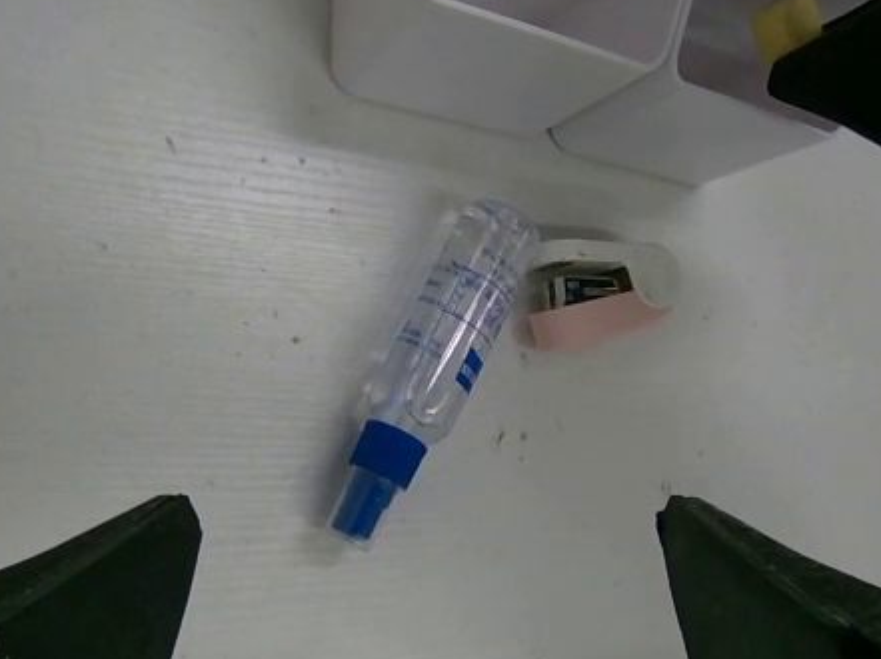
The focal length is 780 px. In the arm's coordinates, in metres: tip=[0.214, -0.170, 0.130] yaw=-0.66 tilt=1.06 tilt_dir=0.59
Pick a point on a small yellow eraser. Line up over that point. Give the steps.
Small yellow eraser: pixel (788, 24)
Spot straight below the gripper: (258, 506)
Error right in the image ~ 0.153 m
Error up in the image ~ 0.162 m
Image right, in the arm's axes = (cos(yaw), sin(yaw)) = (cos(-0.66), sin(-0.66)) = (0.790, -0.613)
Image up, in the arm's axes = (-sin(yaw), cos(yaw)) = (0.613, 0.790)
Move = error right * image right + error up * image up = 0.153 * (0.790, -0.613) + 0.162 * (0.613, 0.790) = (0.220, 0.034) m
New position = tip + move = (0.214, -0.170) + (0.220, 0.034) = (0.434, -0.136) m
Length of the move = sqrt(0.220**2 + 0.034**2) = 0.223 m
Already lined up (within 0.02 m)? 0.223 >= 0.02, so no
